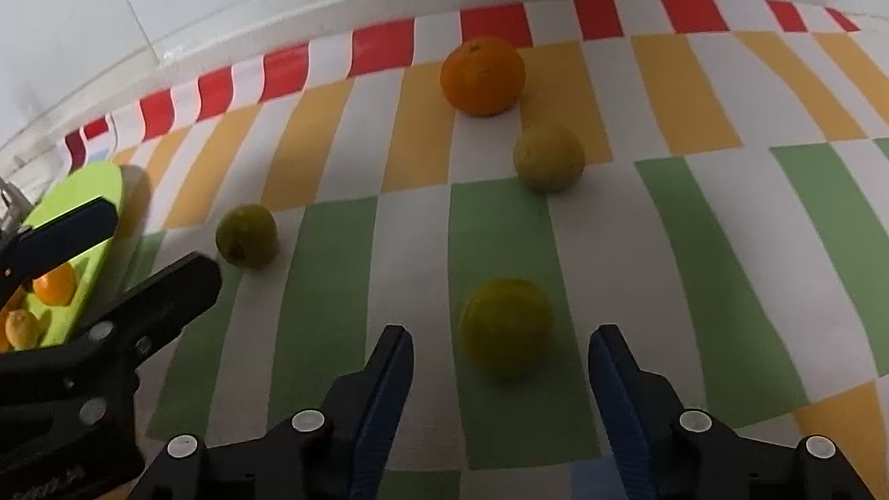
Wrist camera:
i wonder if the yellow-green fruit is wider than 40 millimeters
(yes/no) No.
